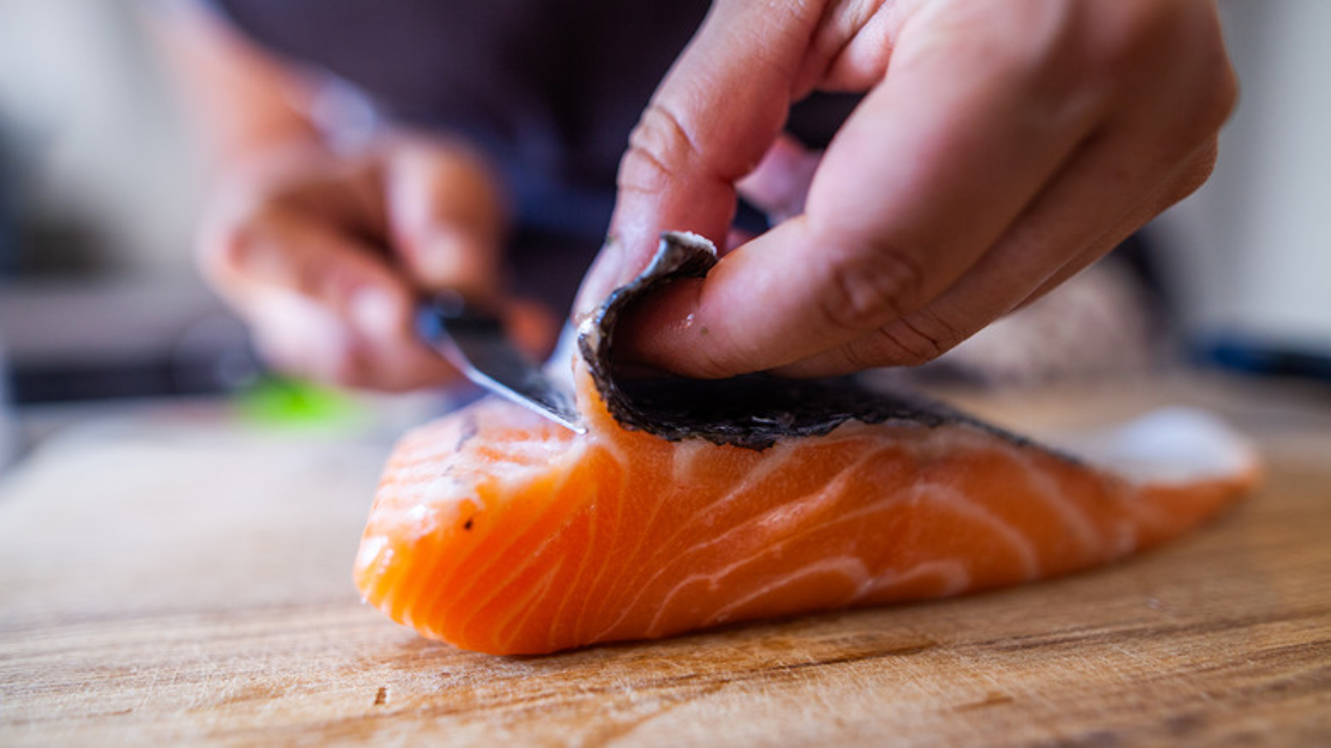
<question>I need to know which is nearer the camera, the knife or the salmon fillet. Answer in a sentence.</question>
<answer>Looking at the knife and the salmon fillet, the camera sits closer to the salmon fillet.</answer>
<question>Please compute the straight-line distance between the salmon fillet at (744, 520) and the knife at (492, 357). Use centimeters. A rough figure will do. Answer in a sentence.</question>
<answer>The vector from the salmon fillet at (744, 520) to the knife at (492, 357) has a length of 8 centimeters.</answer>
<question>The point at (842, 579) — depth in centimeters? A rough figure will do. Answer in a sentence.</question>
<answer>The distance from the camera to the point at (842, 579) comes out to 17 centimeters.</answer>
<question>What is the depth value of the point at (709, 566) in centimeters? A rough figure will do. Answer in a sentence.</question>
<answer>The point at (709, 566) sits 16 centimeters from the camera.</answer>
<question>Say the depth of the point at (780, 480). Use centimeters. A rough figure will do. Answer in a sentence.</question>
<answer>The estimated depth of the point at (780, 480) from the camera is 16 centimeters.</answer>
